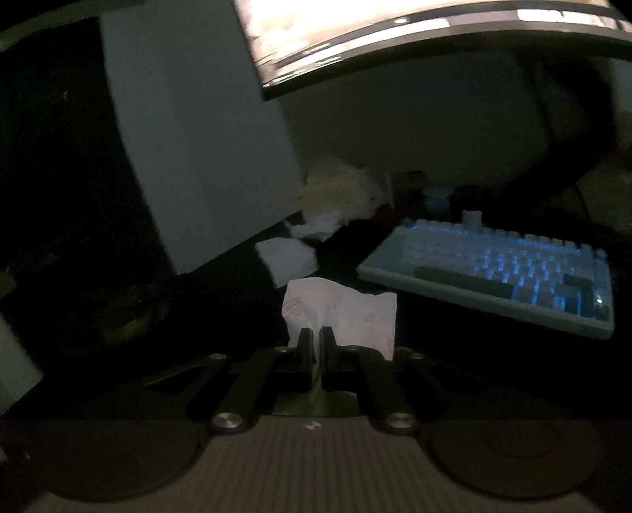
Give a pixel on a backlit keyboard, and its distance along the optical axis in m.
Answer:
(493,272), 0.269 m

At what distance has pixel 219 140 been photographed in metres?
0.881

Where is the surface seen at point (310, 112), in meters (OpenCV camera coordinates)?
(-0.008, -0.351, 0.630)

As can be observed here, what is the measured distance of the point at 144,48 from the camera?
777mm

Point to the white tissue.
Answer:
[348, 316]

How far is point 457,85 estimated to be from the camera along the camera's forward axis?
386 mm

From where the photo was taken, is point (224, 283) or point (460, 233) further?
point (224, 283)

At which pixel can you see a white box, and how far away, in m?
[198,150], 0.976 m

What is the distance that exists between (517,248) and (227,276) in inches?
16.17

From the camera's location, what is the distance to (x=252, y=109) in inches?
28.61

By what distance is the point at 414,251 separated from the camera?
346mm

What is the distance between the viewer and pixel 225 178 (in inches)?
37.57

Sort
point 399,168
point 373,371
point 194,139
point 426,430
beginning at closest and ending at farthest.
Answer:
point 426,430
point 373,371
point 399,168
point 194,139

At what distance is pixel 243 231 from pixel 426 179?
686mm

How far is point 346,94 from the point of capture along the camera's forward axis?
1.780ft

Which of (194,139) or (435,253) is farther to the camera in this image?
(194,139)

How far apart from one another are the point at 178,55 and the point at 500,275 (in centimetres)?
117.2

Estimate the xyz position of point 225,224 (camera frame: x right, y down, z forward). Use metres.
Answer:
(-0.333, -0.145, 1.087)

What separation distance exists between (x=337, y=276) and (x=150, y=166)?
0.955 m

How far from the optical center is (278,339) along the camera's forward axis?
0.994 feet
